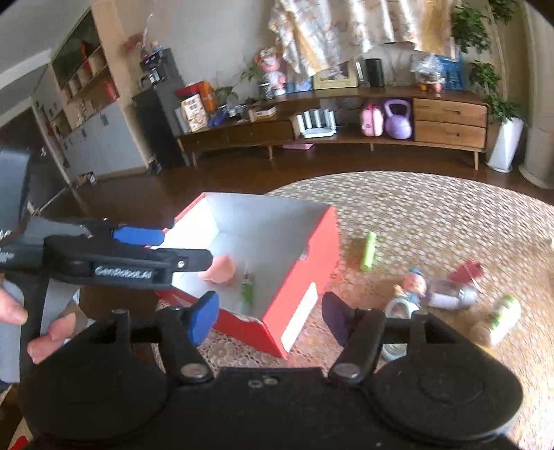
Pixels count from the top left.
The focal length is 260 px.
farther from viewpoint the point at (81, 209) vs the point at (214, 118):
The point at (81, 209).
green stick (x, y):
(368, 250)
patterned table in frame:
Yes.
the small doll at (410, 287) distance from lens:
0.32 m.
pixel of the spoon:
Not in this picture.
